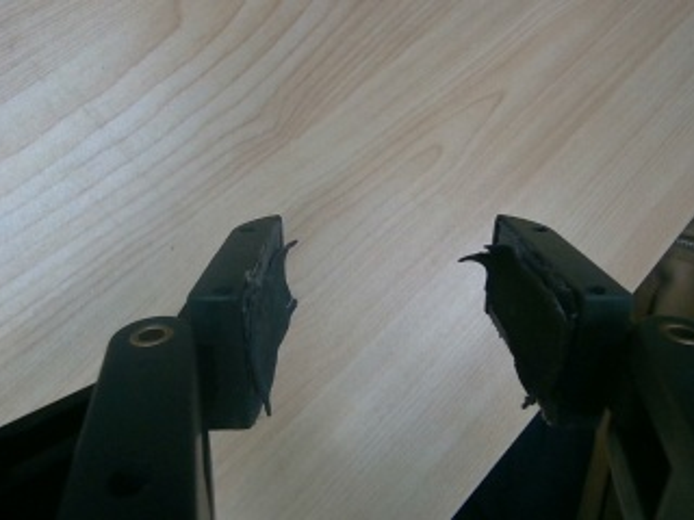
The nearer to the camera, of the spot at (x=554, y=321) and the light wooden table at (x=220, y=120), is the spot at (x=554, y=321).
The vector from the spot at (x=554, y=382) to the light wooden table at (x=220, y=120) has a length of 18cm.
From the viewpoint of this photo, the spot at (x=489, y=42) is 25cm away.
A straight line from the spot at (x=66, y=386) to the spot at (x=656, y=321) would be 20cm long.
